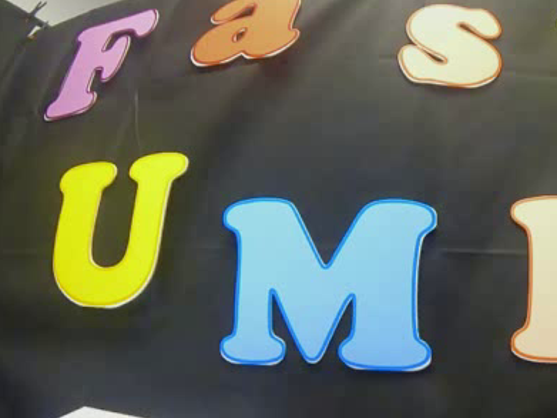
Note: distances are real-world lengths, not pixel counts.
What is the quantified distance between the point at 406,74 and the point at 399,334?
497 mm

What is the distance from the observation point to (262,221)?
75.1cm

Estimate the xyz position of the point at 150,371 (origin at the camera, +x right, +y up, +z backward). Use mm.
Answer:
(-247, -293, -745)

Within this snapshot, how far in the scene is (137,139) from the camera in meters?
0.848

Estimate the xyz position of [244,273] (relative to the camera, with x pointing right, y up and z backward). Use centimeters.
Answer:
(-5.7, -11.4, -74.0)

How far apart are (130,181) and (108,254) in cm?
14.7

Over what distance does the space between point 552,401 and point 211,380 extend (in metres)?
0.560

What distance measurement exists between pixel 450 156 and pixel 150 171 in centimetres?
52.1

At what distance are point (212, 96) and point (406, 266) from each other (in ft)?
1.639

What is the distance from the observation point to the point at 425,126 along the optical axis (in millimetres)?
714

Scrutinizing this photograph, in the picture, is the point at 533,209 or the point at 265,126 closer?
the point at 533,209

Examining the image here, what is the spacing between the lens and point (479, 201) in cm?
65.6

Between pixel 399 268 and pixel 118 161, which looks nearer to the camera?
pixel 399 268

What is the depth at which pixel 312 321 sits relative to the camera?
2.265 ft

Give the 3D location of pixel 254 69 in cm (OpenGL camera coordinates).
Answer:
(-6.8, 29.3, -82.2)

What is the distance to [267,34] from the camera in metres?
0.832

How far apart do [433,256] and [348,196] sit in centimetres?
17.4

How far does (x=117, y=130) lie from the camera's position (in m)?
0.866

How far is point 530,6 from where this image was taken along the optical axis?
2.394 feet

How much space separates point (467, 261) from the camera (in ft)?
2.090

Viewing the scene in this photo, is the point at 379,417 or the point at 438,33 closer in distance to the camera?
the point at 379,417
